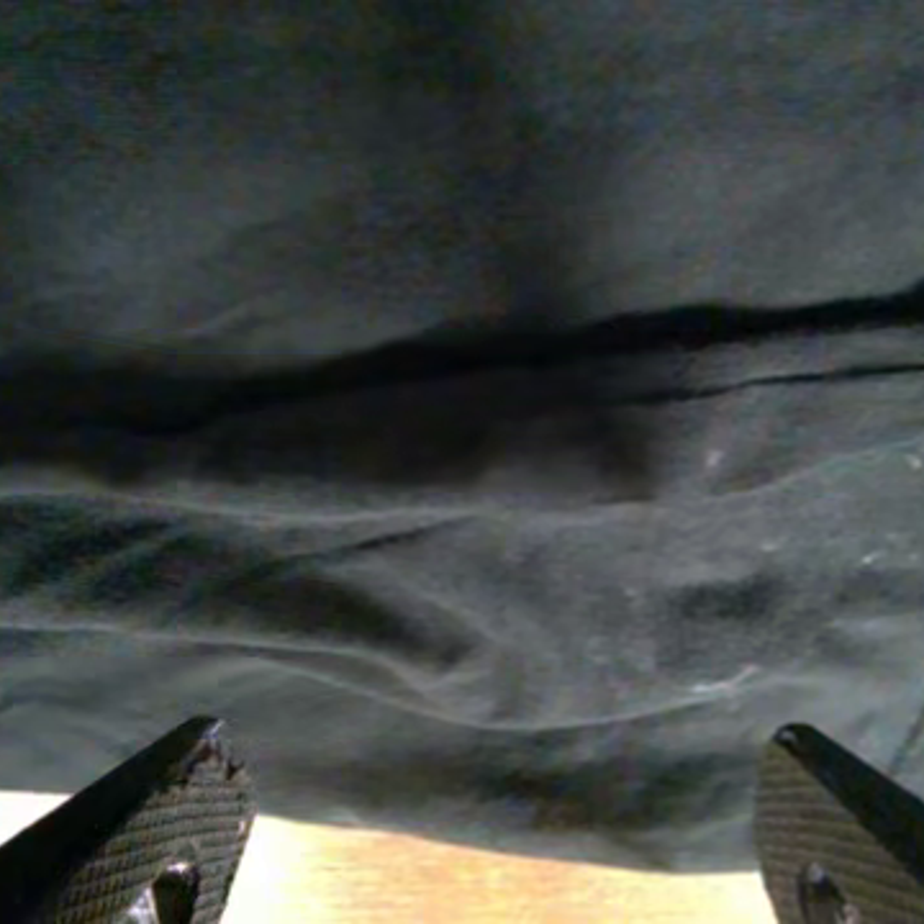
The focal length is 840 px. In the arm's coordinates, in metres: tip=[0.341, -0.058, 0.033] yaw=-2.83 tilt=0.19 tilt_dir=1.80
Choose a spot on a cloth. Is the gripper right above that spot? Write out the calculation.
Cloth: pixel (519, 396)
Where the gripper would land: (503, 524)
Error right in the image ≈ 0.003 m
Error up in the image ≈ 0.024 m
Image right, in the arm's axes = (cos(yaw), sin(yaw)) = (cos(-2.83), sin(-2.83)) = (-0.952, -0.307)
Image up, in the arm's axes = (-sin(yaw), cos(yaw)) = (0.307, -0.952)
Move = error right × image right + error up × image up = 0.003 × (-0.952, -0.307) + 0.024 × (0.307, -0.952) = (0.005, -0.024) m
New position = tip + move = (0.341, -0.058) + (0.005, -0.024) = (0.346, -0.082) m
Distance to move = √(0.005² + (-0.024)²) = 0.025 m
Lined up (within 0.02 m)? 0.025 ≥ 0.02, so no
